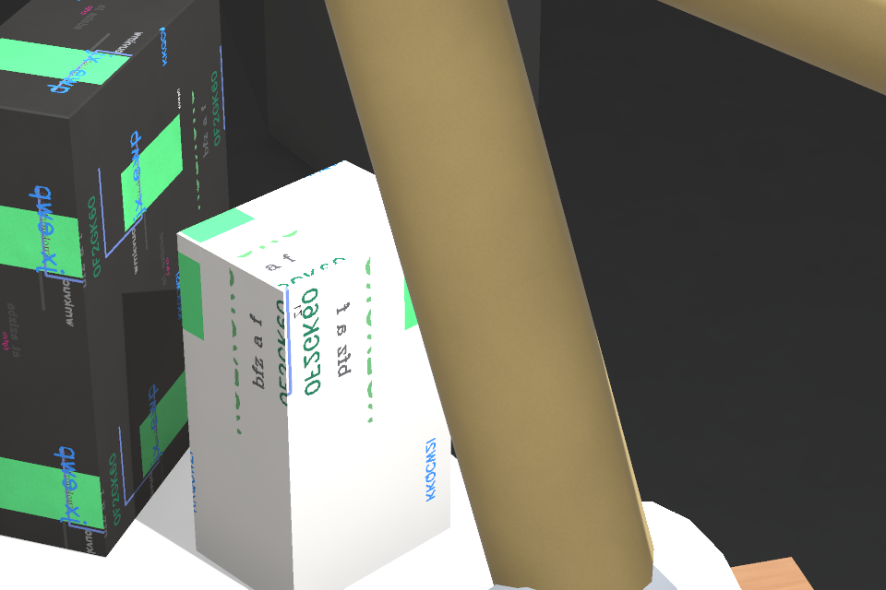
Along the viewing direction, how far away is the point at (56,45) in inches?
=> 37.6 inches
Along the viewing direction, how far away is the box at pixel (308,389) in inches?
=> 36.3 inches
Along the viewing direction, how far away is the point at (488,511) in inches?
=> 27.0 inches
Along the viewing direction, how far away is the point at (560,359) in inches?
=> 26.3 inches
